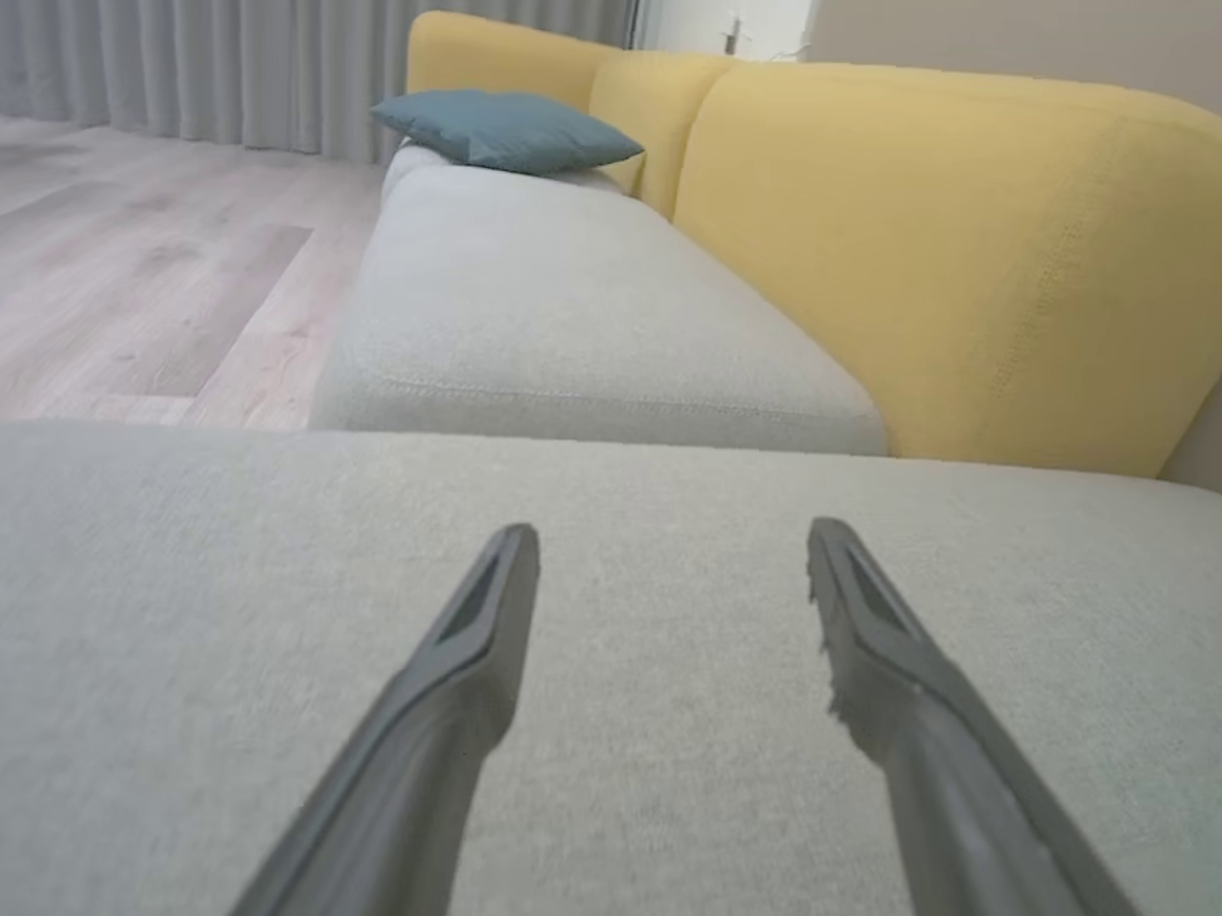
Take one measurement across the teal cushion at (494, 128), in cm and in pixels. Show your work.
True span ≈ 65.4 cm
Endpoints: (373, 110), (641, 151)
Span in the image = sqrt((641 - 373)^2 + (151 - 110)^2) = 271 px
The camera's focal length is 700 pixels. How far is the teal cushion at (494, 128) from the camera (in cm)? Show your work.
Depth = focal length * true span / span in the image = 700 * 65.4 / 271 = 168.9 cm
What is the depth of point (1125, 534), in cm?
47.9
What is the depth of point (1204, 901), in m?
0.24
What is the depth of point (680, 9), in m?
2.61
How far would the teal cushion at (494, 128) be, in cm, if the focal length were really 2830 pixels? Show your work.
Depth = focal length * true span / span in the image = 2830 * 65.4 / 271 = 683.0 cm
